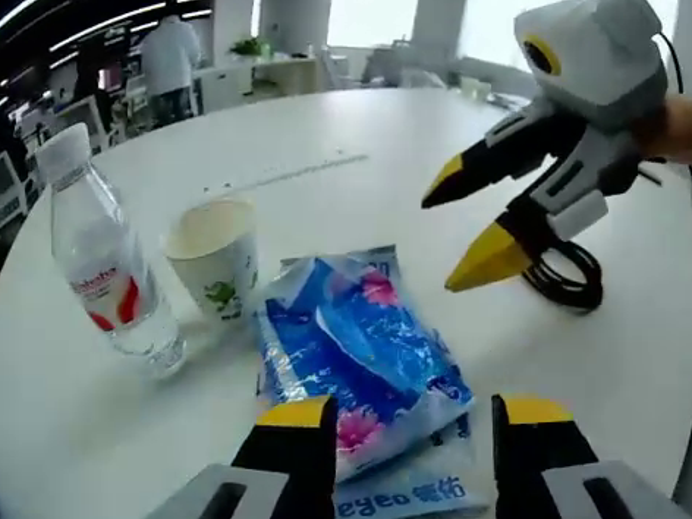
What's the distance between pixel 351,239 and pixel 600,349 in centimetres? Tell me briefly.
=> Just about 26.8 centimetres.
the depth at pixel 434,123 in centimetres? Tell me briefly.
=> Pixel 434,123 sits about 70.0 centimetres away.
Is pixel 321,28 at less than 230 centimetres from the camera? Answer yes or no.
=> no
How far off is pixel 534,106 from whoever took this picture in centimetres? Tell me briefly.
=> 15.9 centimetres.
What depth does the camera see pixel 351,239 at in centimetres? Tell me briefly.
=> That's 32.1 centimetres.
